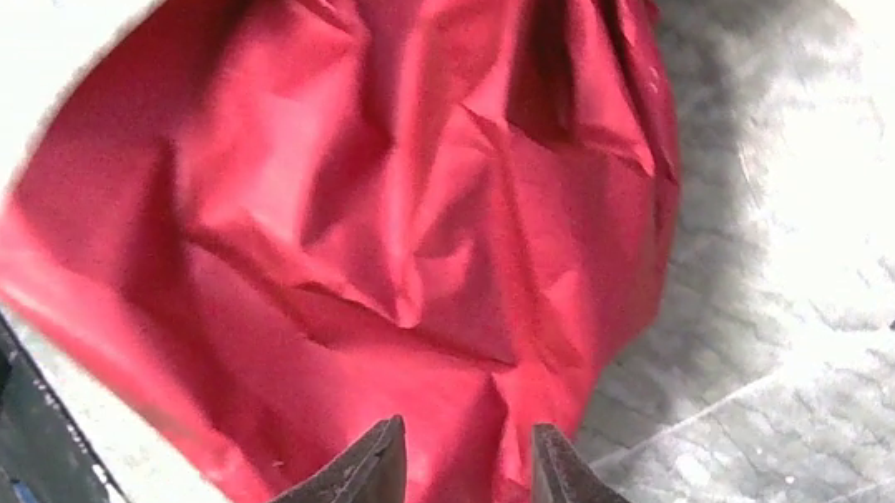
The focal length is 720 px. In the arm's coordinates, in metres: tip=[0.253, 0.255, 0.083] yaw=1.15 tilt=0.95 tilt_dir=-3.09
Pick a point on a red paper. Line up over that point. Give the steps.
Red paper: pixel (334, 226)
Going straight down, the gripper lands at: (607, 399)
Gap right in the picture ≈ -0.044 m
Gap up in the picture ≈ 0.047 m
Picture right, in the arm's axes = (cos(yaw), sin(yaw)) = (cos(1.15), sin(1.15)) = (0.408, 0.913)
Picture up, in the arm's axes = (-sin(yaw), cos(yaw)) = (-0.913, 0.408)
Move = gap right × picture right + gap up × picture up = -0.044 × (0.408, 0.913) + 0.047 × (-0.913, 0.408) = (-0.061, -0.021) m
Goal = tip + move = (0.253, 0.255) + (-0.061, -0.021) = (0.192, 0.234) m
Distance to move = √((-0.061)² + (-0.021)²) = 0.065 m
Lined up before the move (within 0.02 m)? 0.065 ≥ 0.02, so no
